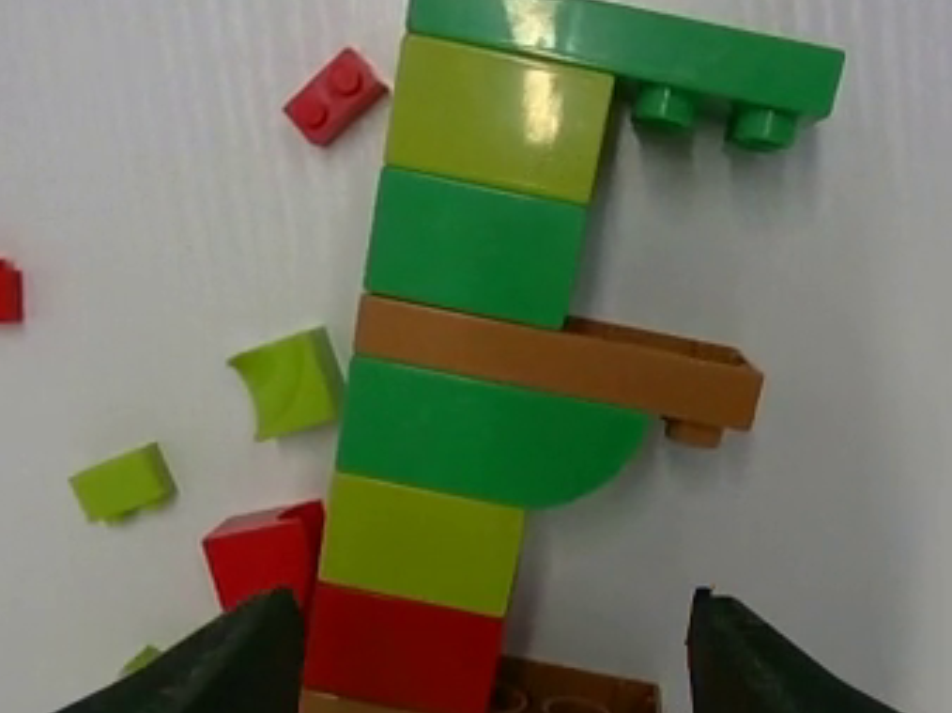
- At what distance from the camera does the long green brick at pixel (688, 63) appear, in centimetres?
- I'd say 15.9 centimetres.
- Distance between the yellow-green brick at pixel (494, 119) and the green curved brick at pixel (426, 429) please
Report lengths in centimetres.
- That's roughly 4.8 centimetres.
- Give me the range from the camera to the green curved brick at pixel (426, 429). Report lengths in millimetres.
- About 174 millimetres.
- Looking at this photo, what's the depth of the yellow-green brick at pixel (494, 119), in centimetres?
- 16.2 centimetres, roughly.
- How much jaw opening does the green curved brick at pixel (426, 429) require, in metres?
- Roughly 0.019 metres.
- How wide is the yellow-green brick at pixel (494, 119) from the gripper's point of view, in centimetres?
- About 1.9 centimetres across.
